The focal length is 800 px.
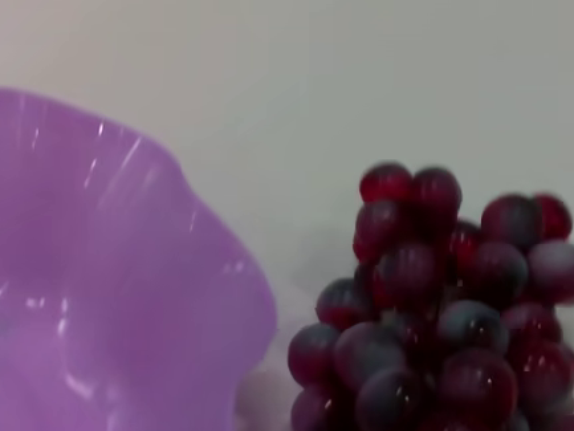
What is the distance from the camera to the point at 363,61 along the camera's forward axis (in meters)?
0.40

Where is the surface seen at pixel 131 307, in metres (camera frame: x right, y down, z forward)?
(-0.049, 0.029, 0.257)

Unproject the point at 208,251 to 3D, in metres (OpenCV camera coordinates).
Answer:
(-0.023, 0.011, 0.241)

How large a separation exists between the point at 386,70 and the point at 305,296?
15.3 cm

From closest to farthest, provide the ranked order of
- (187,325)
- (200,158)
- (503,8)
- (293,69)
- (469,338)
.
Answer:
(469,338) → (187,325) → (200,158) → (293,69) → (503,8)

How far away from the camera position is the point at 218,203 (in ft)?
1.04

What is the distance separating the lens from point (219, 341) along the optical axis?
0.733ft

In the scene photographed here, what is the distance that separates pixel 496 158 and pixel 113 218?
169 millimetres

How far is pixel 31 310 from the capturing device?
275 mm

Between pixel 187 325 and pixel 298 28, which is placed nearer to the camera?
pixel 187 325

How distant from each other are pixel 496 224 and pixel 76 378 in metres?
0.14

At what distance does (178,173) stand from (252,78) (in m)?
0.14

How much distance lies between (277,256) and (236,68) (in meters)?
0.13

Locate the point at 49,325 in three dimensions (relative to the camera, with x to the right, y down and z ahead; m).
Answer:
(-0.079, 0.037, 0.271)

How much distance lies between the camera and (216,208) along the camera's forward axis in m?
0.32

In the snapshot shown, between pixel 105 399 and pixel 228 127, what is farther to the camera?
pixel 228 127

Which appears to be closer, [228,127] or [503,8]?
[228,127]

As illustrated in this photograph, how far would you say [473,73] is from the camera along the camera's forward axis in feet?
1.28

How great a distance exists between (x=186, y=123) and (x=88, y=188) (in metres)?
0.09

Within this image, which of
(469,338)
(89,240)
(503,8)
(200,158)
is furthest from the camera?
(503,8)

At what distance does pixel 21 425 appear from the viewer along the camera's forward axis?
0.24m

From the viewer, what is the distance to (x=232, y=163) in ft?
1.10

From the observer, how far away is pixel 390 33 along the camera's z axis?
41.6 centimetres
